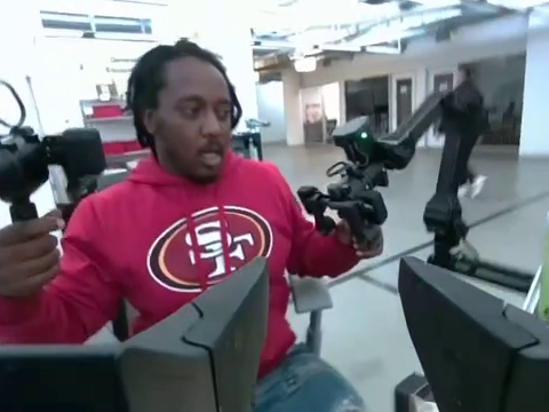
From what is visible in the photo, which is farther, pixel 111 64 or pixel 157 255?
pixel 111 64

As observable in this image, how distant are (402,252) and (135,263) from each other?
2.675 metres

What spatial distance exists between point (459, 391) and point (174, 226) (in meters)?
0.660

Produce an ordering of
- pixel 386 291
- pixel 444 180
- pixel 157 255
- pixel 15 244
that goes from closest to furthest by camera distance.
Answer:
pixel 15 244
pixel 157 255
pixel 444 180
pixel 386 291

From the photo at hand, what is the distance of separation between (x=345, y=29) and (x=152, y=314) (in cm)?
532.0

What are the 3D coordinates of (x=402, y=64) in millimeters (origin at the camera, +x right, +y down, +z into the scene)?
(1878, -2071, 5293)

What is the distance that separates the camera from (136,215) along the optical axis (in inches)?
26.78

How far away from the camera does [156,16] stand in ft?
15.982

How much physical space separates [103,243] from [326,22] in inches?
205.44

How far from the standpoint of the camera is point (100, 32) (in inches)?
184.39

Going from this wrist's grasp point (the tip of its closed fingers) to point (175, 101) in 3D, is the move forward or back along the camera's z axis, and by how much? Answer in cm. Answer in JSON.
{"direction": "forward", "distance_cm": 51.6}

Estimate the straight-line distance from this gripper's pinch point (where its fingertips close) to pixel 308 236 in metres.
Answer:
0.716

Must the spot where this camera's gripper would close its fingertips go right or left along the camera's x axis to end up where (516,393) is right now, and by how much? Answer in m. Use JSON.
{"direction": "right", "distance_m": 0.020}

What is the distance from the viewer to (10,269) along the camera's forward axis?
397 millimetres

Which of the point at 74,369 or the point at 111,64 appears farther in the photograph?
the point at 111,64

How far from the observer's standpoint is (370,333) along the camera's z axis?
1998 millimetres

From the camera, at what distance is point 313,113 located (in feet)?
18.085

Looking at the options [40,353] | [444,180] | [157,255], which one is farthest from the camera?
[444,180]

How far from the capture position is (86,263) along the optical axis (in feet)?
2.096

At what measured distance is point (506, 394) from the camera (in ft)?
0.184

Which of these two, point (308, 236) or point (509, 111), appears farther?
point (509, 111)

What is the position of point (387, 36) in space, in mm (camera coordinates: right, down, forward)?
(1626, -2439, 5194)

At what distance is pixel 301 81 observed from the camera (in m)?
5.574

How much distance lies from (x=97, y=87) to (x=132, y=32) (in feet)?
2.748

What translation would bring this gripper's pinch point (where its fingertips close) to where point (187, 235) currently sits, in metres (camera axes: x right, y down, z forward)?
(-0.179, 0.035, 0.590)

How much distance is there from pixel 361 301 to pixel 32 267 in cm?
215.7

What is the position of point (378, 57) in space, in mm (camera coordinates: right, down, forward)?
(1538, -2187, 5356)
